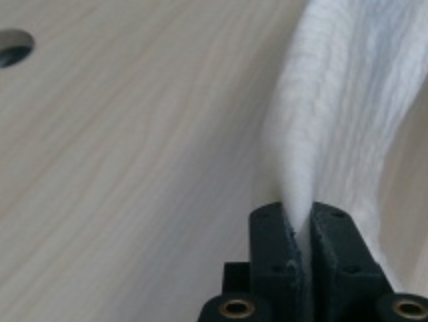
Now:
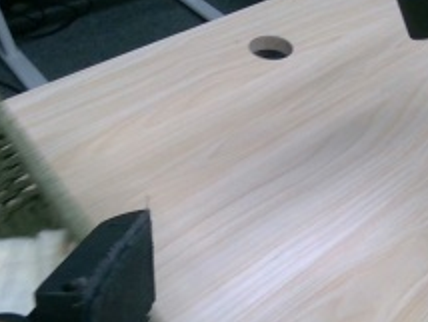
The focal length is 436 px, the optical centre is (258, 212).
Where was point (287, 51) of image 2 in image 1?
[31, 45]
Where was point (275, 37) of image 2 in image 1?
[8, 30]
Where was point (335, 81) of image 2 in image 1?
[97, 73]
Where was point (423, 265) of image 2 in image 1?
hidden
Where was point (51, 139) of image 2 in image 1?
out of view
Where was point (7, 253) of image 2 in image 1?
out of view
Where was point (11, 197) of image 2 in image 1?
out of view
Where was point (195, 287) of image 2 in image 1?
out of view
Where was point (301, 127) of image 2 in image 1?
[59, 159]
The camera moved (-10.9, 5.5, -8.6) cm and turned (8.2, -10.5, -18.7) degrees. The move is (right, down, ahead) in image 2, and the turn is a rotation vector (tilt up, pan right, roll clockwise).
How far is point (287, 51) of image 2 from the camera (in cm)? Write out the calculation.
Same point in image 1: (31, 45)
Lens distortion: small
With the camera's turn undone = (31, 45) rotated by (-8.2, 10.5, 18.7) degrees = (179, 76)
Shift in x = 179 - 287 = -108 px
Pixels from centre = 179 - 258 = -79 px
Depth = (focal length * move right - pixels from centre * move ahead) / shift = (436 * (-10.9) - (-79) * (-8.6)) / (-108) = (-4752.4 - 679.4) / (-108) = -5431.8 / (-108) = 50.3 cm
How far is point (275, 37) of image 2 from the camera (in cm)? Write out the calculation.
Same point in image 1: (8, 30)
Lens distortion: small
With the camera's turn undone = (8, 30) rotated by (-8.2, 10.5, 18.7) degrees = (166, 59)
Shift in x = 166 - 275 = -109 px
Pixels from centre = 166 - 258 = -92 px
Depth = (focal length * move right - pixels from centre * move ahead) / shift = (436 * (-10.9) - (-92) * (-8.6)) / (-109) = (-4752.4 - 791.2) / (-109) = -5543.6 / (-109) = 50.9 cm
